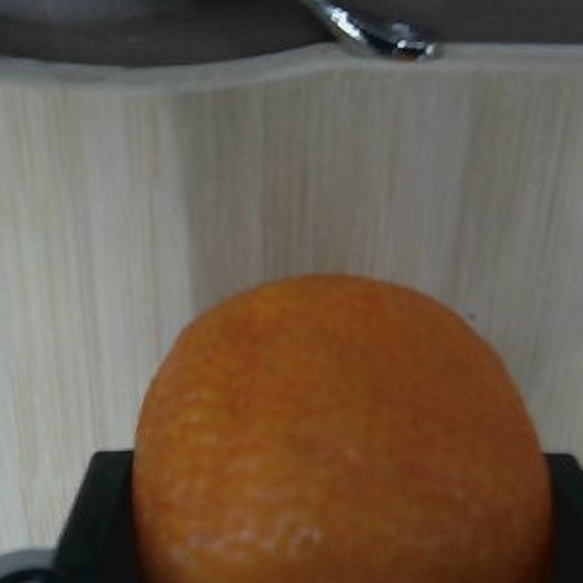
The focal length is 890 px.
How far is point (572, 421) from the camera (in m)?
0.195
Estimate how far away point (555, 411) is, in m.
0.194
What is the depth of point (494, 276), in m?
0.180
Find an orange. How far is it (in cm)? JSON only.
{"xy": [343, 476], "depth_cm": 12.4}
